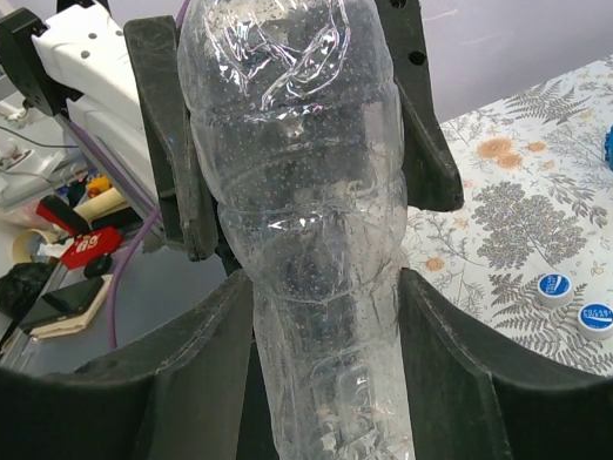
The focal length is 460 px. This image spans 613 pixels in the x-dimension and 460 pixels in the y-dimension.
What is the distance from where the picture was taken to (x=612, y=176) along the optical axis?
19.04 inches

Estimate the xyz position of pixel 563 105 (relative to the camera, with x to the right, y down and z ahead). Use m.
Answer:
(0.356, -0.174, 0.614)

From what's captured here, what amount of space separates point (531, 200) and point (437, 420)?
1.602ft

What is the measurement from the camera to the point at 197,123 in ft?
0.375

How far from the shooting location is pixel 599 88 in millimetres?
603

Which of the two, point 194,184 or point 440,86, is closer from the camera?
point 194,184

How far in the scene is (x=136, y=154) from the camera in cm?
46.0

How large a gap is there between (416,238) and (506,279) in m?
0.128

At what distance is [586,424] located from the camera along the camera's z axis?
42 millimetres

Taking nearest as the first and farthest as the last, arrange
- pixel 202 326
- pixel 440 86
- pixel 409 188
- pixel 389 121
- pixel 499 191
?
pixel 202 326 < pixel 389 121 < pixel 409 188 < pixel 499 191 < pixel 440 86

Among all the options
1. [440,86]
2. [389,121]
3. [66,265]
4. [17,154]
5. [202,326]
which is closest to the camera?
[202,326]

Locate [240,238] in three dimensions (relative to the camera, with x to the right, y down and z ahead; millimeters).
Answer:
(-17, 2, 123)

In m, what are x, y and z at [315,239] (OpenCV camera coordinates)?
(0.002, 0.003, 0.118)

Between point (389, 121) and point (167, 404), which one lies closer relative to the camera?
point (167, 404)

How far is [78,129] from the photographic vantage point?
0.619 metres

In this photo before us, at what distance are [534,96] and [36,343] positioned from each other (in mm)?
876

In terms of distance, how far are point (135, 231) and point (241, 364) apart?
2.776 feet

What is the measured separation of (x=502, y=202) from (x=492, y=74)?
29.7 cm

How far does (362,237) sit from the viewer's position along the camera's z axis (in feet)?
0.397

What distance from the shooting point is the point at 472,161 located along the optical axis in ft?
2.009

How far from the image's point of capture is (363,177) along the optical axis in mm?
118

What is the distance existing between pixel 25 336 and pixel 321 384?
2.748ft

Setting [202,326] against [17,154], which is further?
[17,154]
